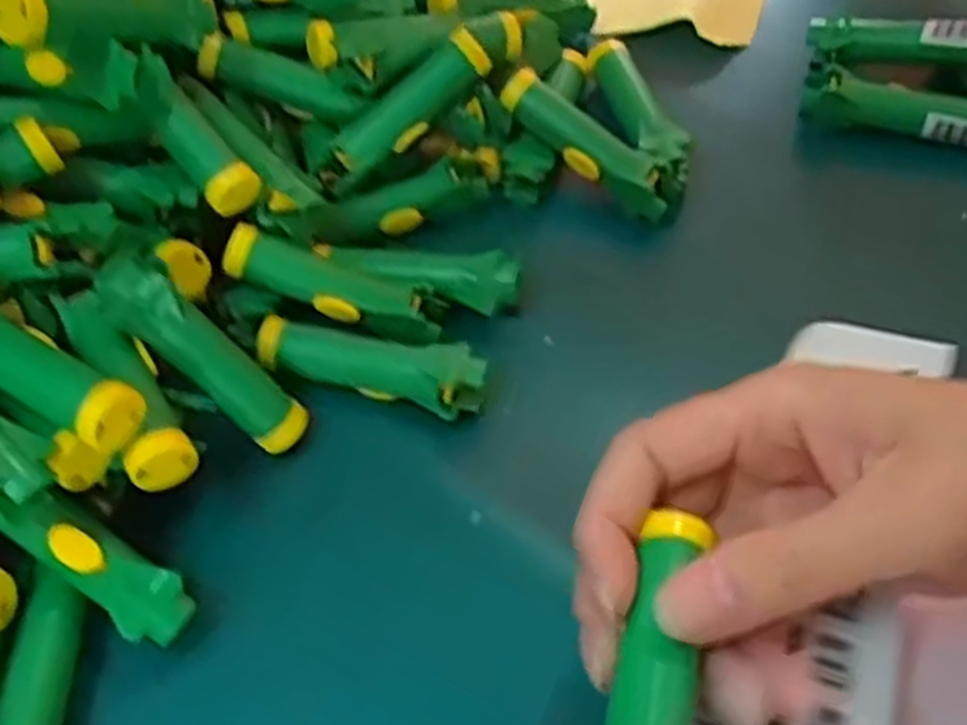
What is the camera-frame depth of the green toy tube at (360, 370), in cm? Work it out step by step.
Opposite edges: (256, 350), (485, 385)
True size across the line of sight ≈ 8.2 cm
Size in pixels = √((485 - 256)² + (385 - 350)²) = 232 px
Focal length ≈ 1000 px
Depth = focal length × true size / size in pixels = 1000 × 8.2 / 232 = 35.3 cm
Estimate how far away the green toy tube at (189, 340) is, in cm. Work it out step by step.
Opposite edges: (103, 264), (295, 444)
True size across the line of sight ≈ 8.5 cm
Size in pixels = √((295 - 103)² + (444 - 264)²) = 263 px
Depth = focal length × true size / size in pixels = 1000 × 8.5 / 263 = 32.3 cm
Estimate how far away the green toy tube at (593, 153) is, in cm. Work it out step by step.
Opposite edges: (505, 83), (666, 204)
True size across the line of sight ≈ 8.2 cm
Size in pixels = √((666 - 505)² + (204 - 83)²) = 201 px
Depth = focal length × true size / size in pixels = 1000 × 8.2 / 201 = 40.8 cm
